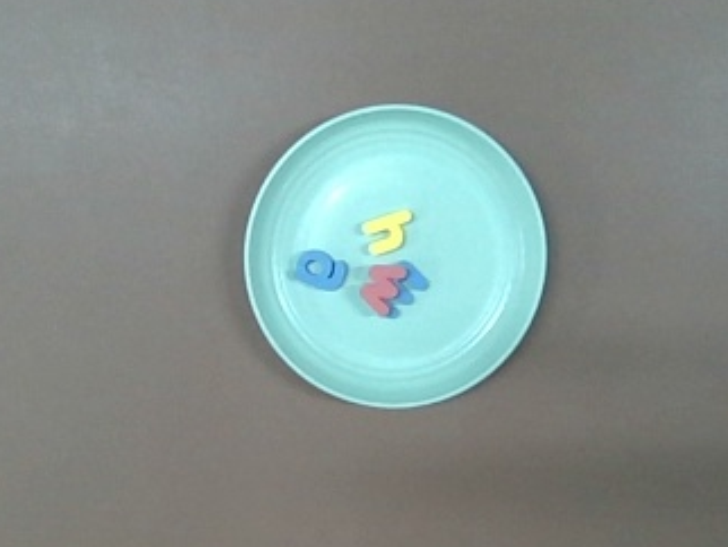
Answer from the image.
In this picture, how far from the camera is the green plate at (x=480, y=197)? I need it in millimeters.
Around 602mm
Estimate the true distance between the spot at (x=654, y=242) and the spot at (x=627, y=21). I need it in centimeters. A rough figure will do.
Around 15cm
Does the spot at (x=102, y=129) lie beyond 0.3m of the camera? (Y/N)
Y
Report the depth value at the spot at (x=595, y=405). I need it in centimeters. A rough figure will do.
Around 62cm
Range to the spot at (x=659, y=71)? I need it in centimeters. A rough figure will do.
Around 60cm
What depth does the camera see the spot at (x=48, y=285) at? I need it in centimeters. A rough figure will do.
Around 61cm
